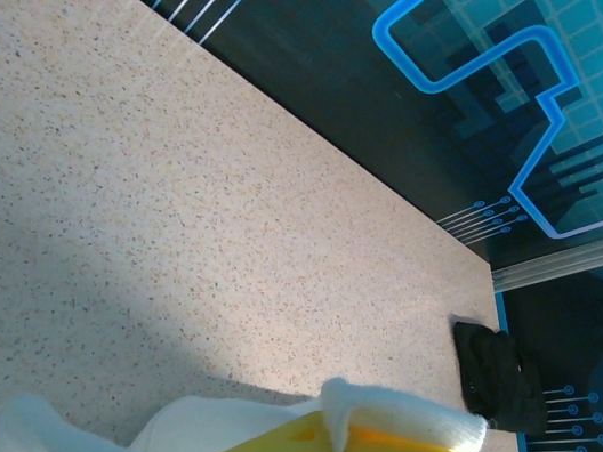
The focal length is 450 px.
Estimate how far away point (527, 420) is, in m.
0.75
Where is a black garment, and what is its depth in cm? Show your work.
Pixel: (500, 381)
Edge pixels: (493, 332), (509, 430)
Size in the image = √((509 - 493)² + (430 - 332)²) = 99 px
Real size ≈ 15.9 cm
Distance = focal length × real size / size in the image = 450 × 15.9 / 99 = 72.3 cm
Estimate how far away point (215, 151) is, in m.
0.46
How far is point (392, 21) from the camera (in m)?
0.47
